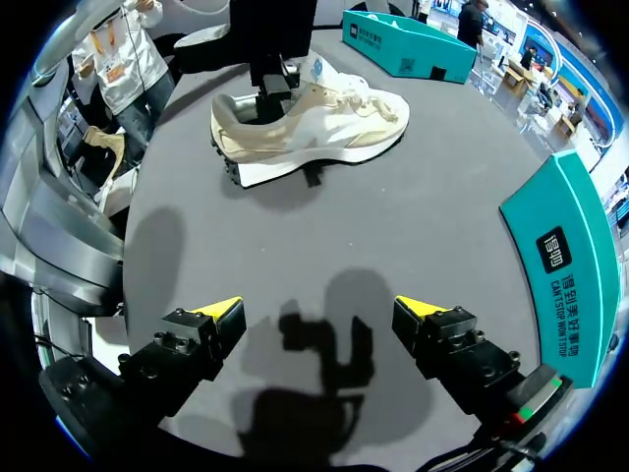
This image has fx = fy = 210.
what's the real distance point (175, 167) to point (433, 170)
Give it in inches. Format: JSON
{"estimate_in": 17.0}
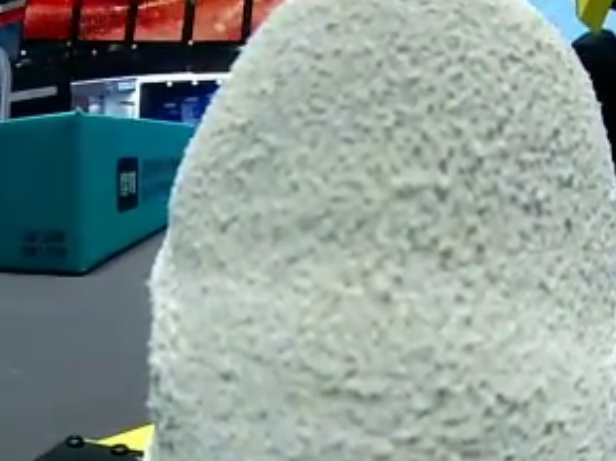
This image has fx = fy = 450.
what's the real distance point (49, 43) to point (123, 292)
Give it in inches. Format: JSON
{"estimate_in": 238.3}
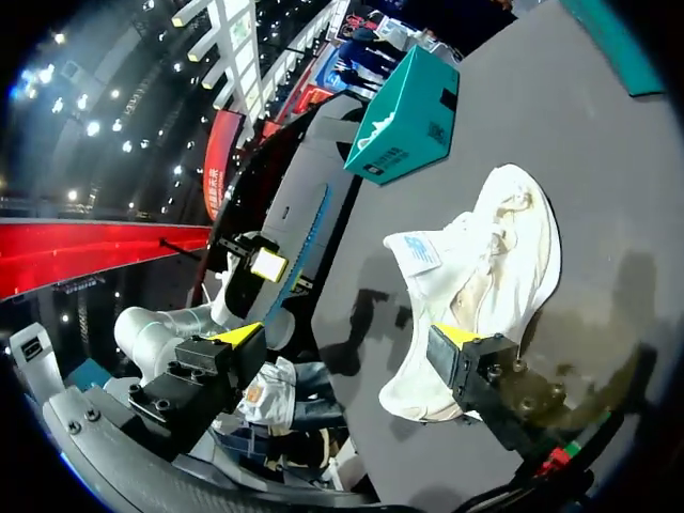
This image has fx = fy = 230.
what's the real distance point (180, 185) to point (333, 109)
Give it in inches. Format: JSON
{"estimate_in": 186.6}
